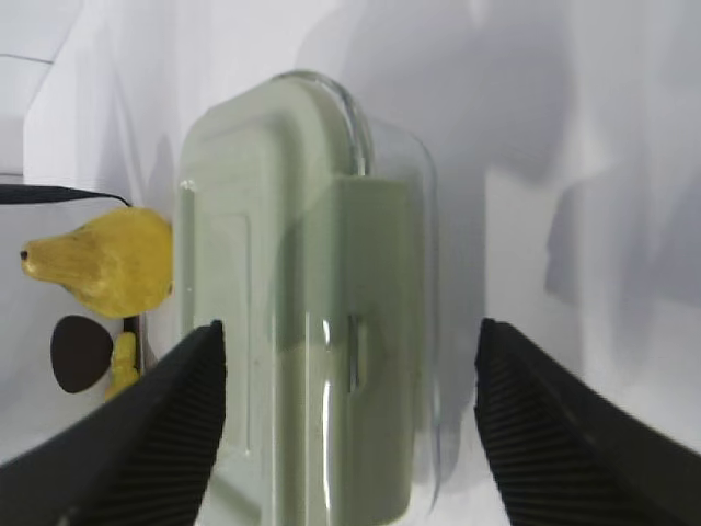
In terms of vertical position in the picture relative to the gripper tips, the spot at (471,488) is further down.
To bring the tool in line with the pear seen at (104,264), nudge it left.
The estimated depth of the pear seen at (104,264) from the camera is 0.32 meters.
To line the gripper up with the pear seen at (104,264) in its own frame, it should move 0.14 meters left and 0.07 meters down.
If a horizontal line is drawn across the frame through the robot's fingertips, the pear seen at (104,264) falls above it.
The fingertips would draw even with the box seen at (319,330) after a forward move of 0.01 meters.
